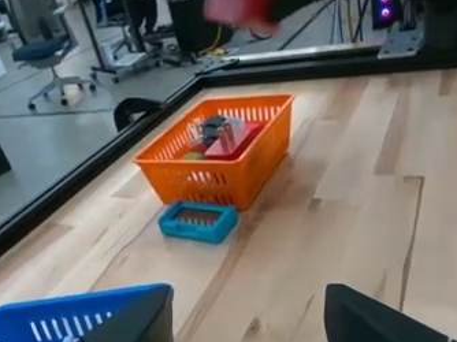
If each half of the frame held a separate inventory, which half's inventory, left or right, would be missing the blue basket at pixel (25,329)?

right

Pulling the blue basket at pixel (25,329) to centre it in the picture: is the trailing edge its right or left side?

left

